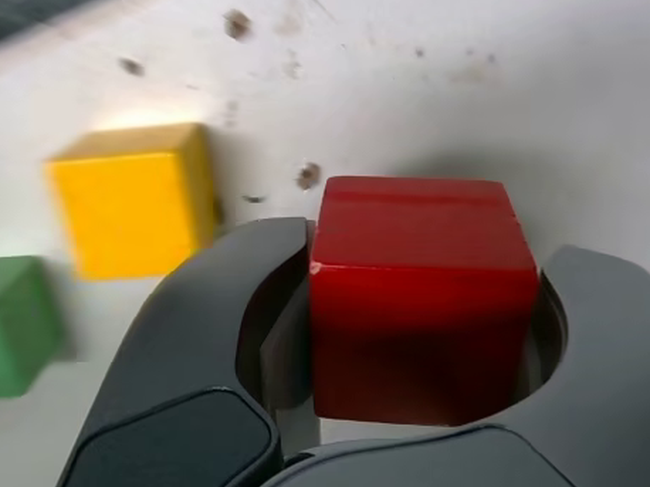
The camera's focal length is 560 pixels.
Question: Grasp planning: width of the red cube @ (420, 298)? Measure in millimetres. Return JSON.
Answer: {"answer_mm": 38}

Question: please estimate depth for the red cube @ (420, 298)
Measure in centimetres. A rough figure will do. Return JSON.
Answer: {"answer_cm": 10}

